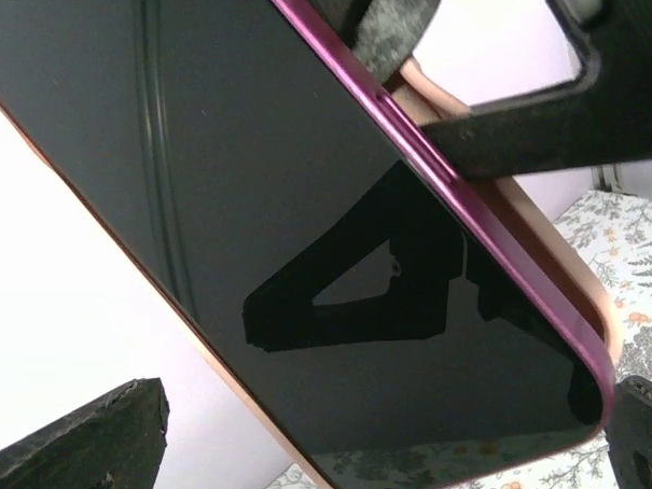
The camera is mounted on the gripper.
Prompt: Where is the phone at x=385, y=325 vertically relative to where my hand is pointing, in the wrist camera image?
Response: Up: 0.022 m

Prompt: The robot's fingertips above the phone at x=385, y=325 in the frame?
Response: No

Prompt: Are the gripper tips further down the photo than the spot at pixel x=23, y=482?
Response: No

